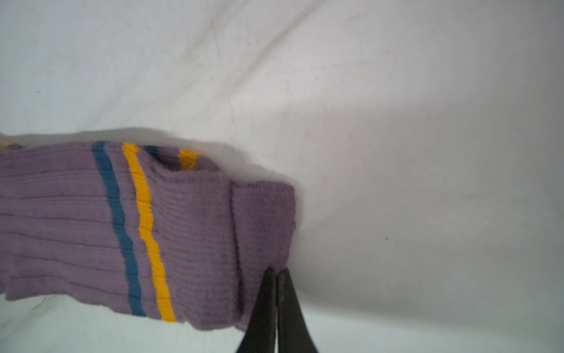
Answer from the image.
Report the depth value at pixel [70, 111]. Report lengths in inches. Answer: 3.8
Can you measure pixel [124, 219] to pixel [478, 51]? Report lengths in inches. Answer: 6.0
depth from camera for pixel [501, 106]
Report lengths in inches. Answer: 2.5
